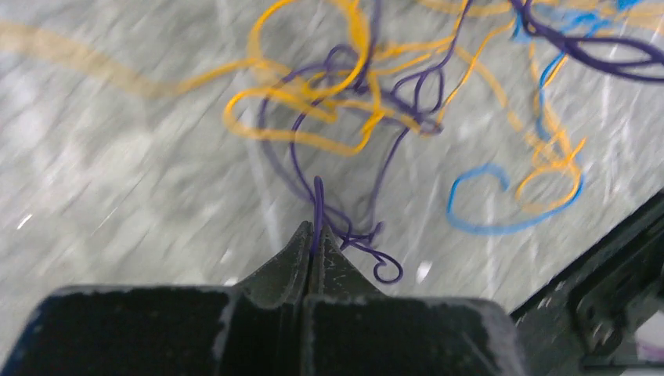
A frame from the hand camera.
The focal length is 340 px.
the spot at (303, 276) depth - 9 cm
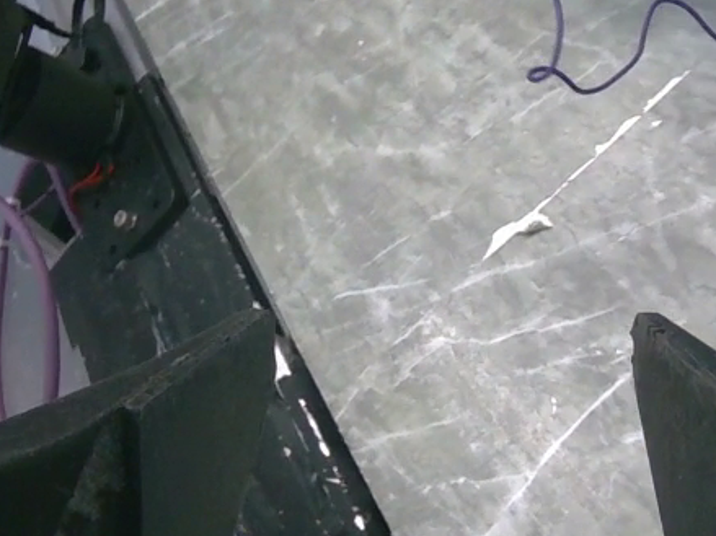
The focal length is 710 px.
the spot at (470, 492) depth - 28 cm
